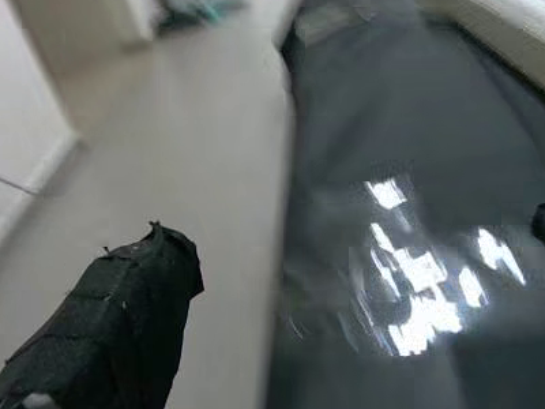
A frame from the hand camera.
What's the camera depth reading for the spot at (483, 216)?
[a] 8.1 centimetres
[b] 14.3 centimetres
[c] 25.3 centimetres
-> [c] 25.3 centimetres
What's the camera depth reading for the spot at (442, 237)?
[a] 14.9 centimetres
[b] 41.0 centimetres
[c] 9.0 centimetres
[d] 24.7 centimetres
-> [d] 24.7 centimetres
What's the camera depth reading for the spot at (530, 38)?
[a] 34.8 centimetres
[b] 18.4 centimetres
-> [a] 34.8 centimetres
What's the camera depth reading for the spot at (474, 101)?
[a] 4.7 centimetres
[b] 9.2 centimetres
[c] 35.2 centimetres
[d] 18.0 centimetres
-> [c] 35.2 centimetres
